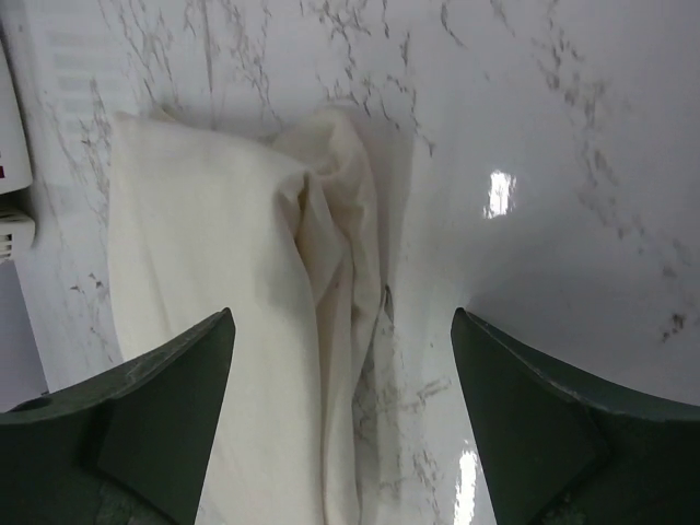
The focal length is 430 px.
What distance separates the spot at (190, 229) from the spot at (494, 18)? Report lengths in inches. Roughly 6 inches in a straight line.
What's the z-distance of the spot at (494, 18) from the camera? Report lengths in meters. Maybe 0.12 meters.
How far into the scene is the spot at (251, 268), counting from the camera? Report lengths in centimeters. 16 centimeters.
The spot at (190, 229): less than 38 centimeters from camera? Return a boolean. True
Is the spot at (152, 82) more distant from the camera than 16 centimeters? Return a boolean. True
